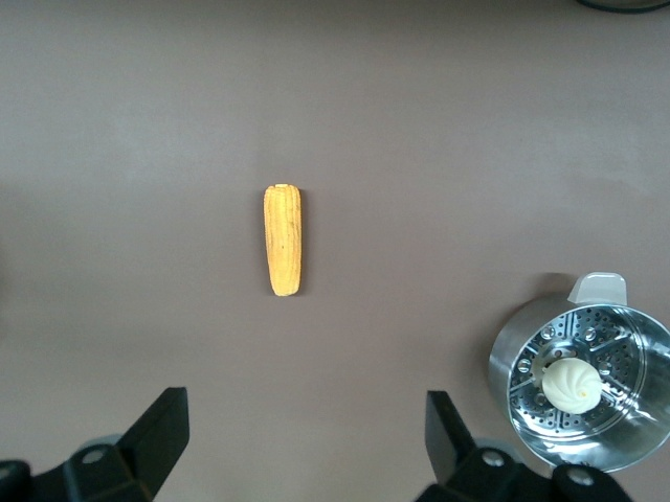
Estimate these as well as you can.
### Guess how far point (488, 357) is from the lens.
60.7 centimeters

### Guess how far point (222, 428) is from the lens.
63.3 centimeters

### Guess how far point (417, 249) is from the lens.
59.0 centimeters

